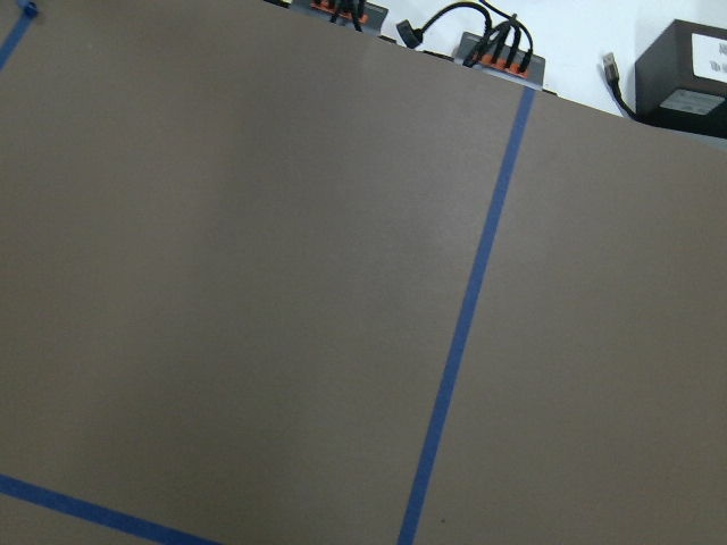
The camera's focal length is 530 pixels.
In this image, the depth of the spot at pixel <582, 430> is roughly 37.0 centimetres.
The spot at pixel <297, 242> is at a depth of 38.6 centimetres.
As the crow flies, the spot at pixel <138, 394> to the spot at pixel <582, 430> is 30.6 centimetres.
